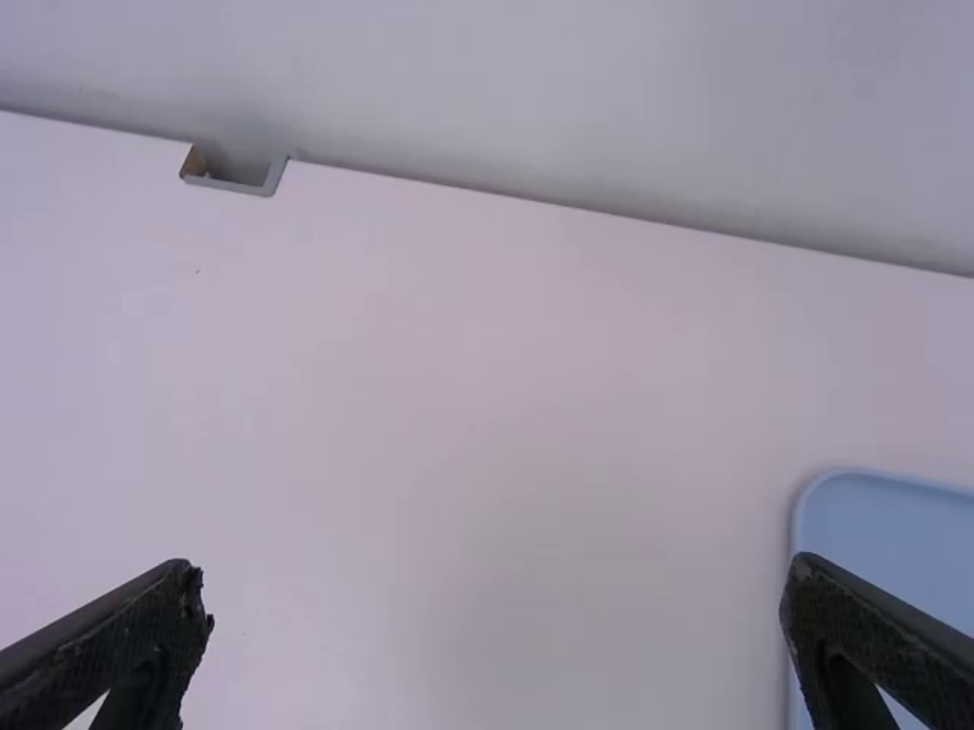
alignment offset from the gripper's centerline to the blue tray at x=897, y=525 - right 20.8 cm, then down 13.1 cm
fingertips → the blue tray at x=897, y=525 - 29.9 cm
